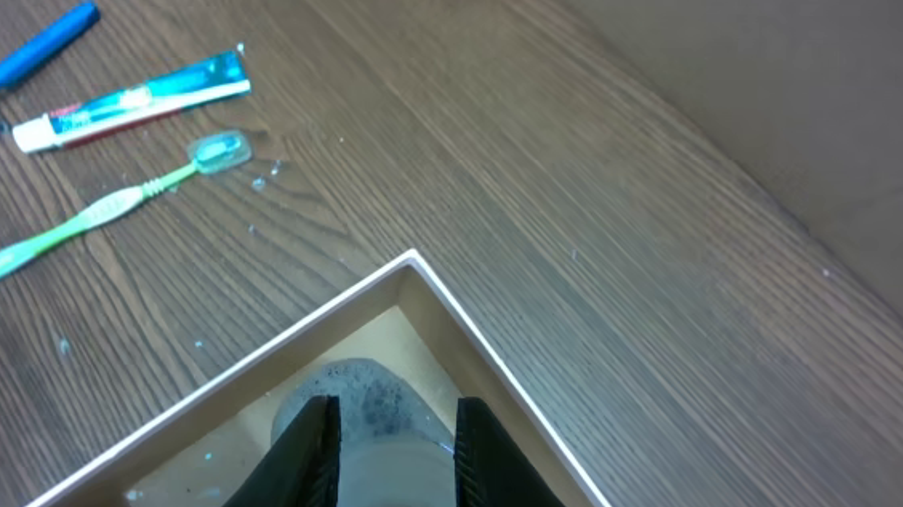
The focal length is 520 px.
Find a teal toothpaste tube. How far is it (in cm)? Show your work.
Pixel: (212, 80)
Edge pixels: (18, 145), (242, 70)
Size in pixels = √((242 − 18)² + (145 − 70)²) = 236 px
Actual size ≈ 14.7 cm
Distance from the camera = focal length × actual size / size in pixels = 520 × 14.7 / 236 = 32.4 cm
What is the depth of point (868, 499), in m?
0.301
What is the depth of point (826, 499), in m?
0.300
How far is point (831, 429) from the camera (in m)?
0.313
